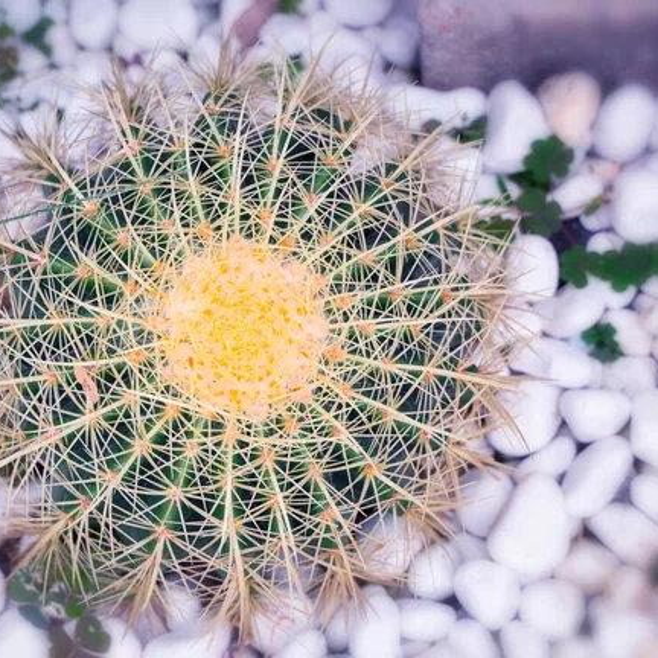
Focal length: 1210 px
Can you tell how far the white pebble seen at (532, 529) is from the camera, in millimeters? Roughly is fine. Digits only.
632

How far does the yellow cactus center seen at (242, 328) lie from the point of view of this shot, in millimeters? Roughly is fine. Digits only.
486

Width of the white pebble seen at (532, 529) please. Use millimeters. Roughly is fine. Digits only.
39

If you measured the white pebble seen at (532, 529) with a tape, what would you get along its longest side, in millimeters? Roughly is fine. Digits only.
54

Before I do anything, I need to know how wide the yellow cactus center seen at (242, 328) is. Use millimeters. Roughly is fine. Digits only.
72

